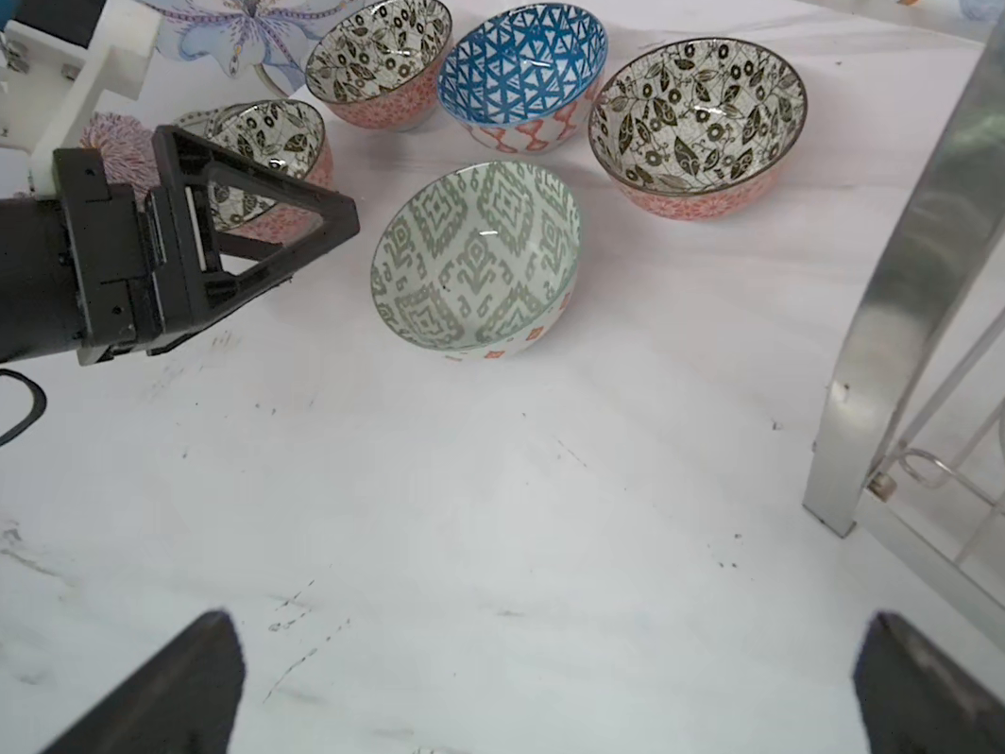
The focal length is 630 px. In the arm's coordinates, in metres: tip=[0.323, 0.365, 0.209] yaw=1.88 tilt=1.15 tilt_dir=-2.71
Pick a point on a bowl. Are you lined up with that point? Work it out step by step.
Bowl: at (474, 261)
Spot straight below the gripper: (661, 747)
Gap right in the image ≈ -0.084 m
Gap up in the image ≈ 0.230 m
Image right, in the arm's axes = (cos(yaw), sin(yaw)) = (cos(1.88), sin(1.88)) = (-0.304, 0.953)
Image up, in the arm's axes = (-sin(yaw), cos(yaw)) = (-0.953, -0.304)
Move = gap right × image right + gap up × image up = -0.084 × (-0.304, 0.953) + 0.230 × (-0.953, -0.304) = (-0.194, -0.150) m
New position = tip + move = (0.323, 0.365) + (-0.194, -0.150) = (0.129, 0.215) m
Distance to move = √((-0.194)² + (-0.150)²) = 0.245 m
Lined up (within 0.02 m)? 0.245 ≥ 0.02, so no
